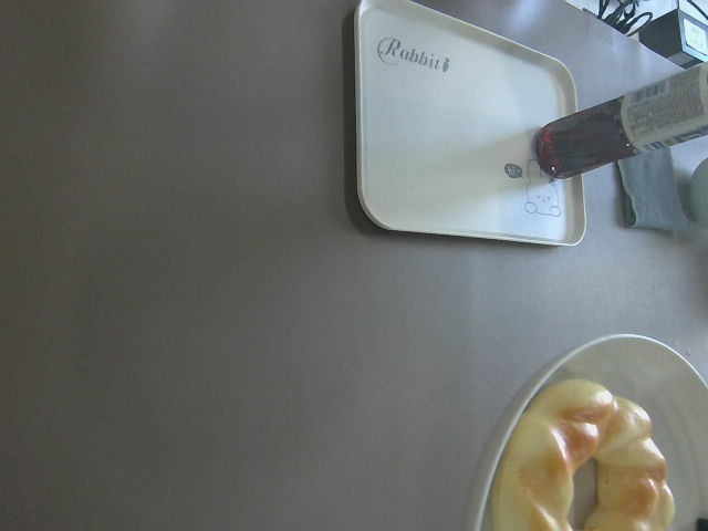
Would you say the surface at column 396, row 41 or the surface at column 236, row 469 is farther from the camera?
surface at column 396, row 41
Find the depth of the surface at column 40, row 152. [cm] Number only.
31.4
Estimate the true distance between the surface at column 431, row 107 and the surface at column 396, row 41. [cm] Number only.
6.9
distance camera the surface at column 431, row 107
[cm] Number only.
49.2
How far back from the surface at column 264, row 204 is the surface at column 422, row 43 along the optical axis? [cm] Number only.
10.6
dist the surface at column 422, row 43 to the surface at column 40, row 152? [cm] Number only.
34.7
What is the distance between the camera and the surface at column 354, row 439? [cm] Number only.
40.7
